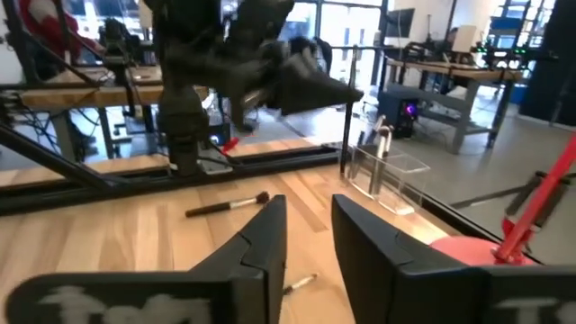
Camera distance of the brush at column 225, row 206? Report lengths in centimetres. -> 47.4 centimetres
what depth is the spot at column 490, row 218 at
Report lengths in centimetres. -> 193.3 centimetres
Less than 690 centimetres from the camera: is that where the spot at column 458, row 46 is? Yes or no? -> yes
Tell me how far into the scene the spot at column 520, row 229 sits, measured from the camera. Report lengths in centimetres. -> 30.0 centimetres
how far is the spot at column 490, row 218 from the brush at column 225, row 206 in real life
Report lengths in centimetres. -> 208.6 centimetres
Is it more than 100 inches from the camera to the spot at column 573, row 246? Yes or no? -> no
